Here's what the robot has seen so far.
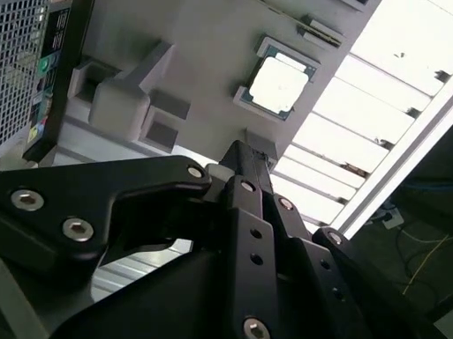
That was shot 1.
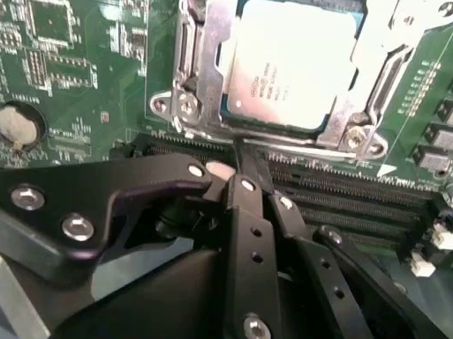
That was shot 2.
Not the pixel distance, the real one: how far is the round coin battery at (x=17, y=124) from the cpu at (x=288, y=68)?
~12.4cm

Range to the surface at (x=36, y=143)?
~16.6cm

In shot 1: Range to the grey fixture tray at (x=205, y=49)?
~31.5cm

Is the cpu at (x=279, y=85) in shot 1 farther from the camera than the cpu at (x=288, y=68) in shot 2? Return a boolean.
true

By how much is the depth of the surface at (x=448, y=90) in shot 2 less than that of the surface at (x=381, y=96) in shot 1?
20.5cm

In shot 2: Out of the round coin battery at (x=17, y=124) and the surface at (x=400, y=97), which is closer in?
the surface at (x=400, y=97)

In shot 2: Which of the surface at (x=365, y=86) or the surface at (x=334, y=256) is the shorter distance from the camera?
the surface at (x=334, y=256)

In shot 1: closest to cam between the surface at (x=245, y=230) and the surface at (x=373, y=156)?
the surface at (x=245, y=230)

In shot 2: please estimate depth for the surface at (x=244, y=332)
~6.0cm

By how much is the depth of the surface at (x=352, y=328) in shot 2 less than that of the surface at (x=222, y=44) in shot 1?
23.9cm

